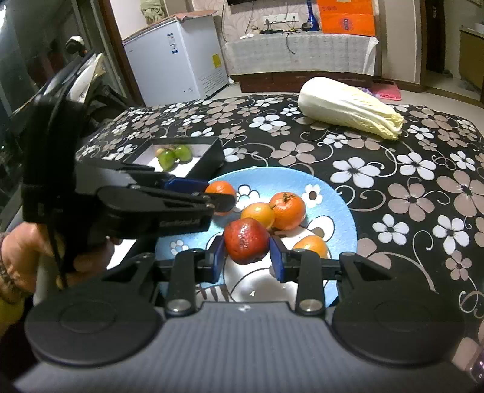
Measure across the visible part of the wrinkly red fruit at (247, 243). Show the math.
Actual size ≈ 2.8 cm
Opposite edges: (241, 219), (253, 262)
Size in pixels = √((253 - 241)² + (262 - 219)²) = 45 px
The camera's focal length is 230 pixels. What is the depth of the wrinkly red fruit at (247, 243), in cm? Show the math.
Depth = focal length · actual size / size in pixels = 230 · 2.8 / 45 = 14.3 cm
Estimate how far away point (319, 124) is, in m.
0.41
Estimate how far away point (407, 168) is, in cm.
27.2
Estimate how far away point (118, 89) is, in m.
2.01
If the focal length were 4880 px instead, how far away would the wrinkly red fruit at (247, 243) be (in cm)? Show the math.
Depth = focal length · actual size / size in pixels = 4880 · 2.8 / 45 = 303.6 cm
